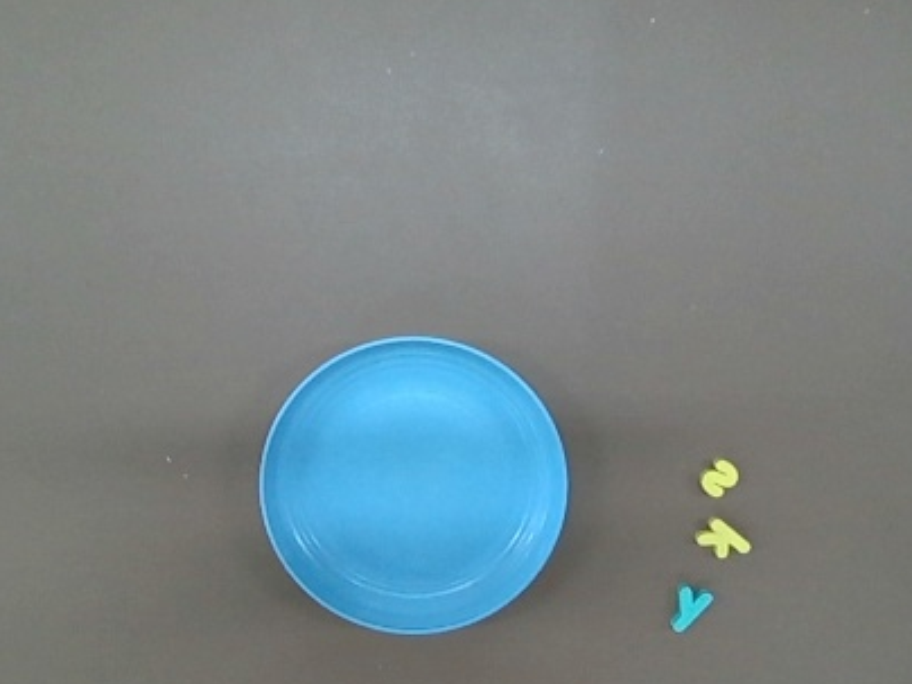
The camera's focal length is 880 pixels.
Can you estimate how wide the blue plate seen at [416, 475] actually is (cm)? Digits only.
19.7

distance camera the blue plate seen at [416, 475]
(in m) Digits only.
0.580

